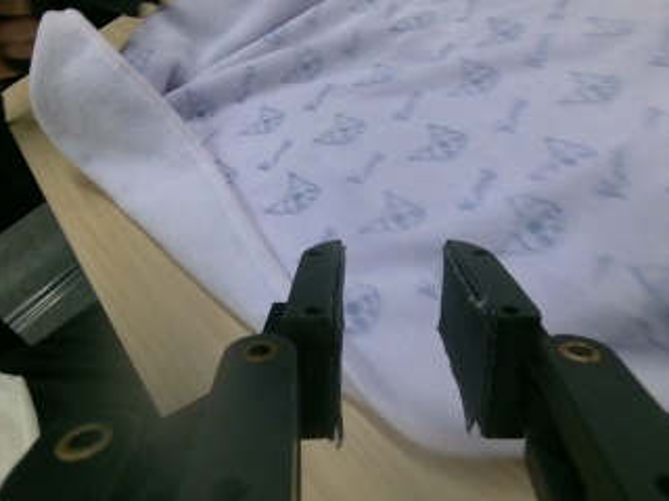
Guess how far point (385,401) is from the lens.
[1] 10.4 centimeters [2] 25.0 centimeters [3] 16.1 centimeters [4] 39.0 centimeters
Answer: [3] 16.1 centimeters
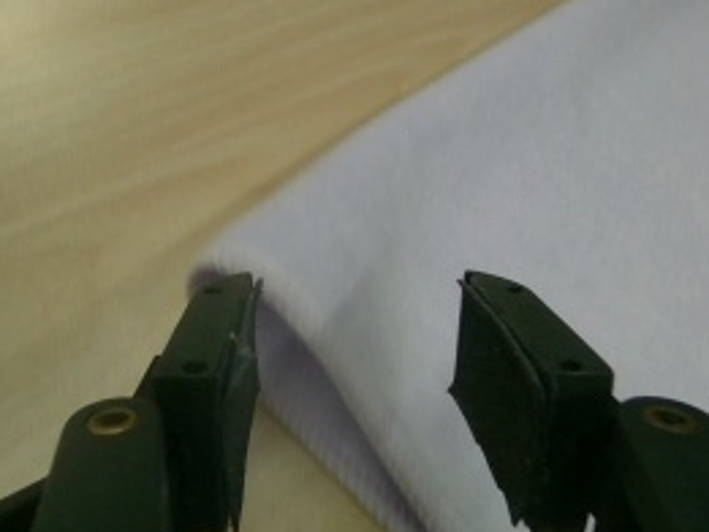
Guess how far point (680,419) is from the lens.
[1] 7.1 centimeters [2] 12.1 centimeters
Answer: [1] 7.1 centimeters
